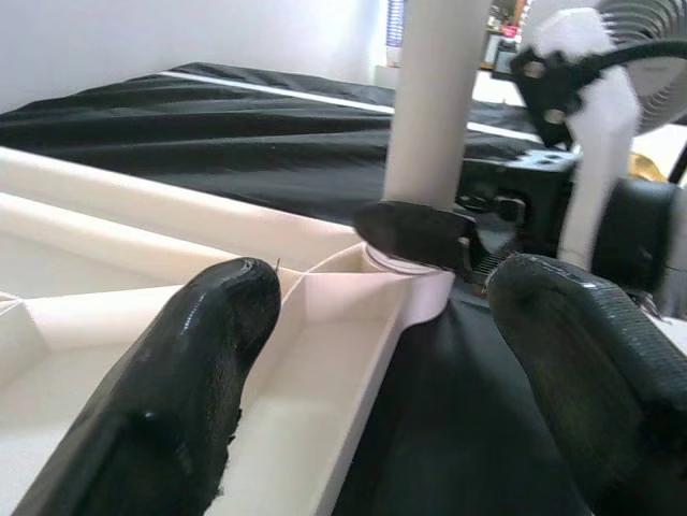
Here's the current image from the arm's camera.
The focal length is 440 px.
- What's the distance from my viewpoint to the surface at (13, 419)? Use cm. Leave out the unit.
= 19.6
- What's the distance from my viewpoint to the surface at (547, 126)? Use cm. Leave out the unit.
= 16.4
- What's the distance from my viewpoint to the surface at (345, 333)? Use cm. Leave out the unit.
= 24.5
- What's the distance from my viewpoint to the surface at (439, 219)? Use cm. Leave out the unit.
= 20.2
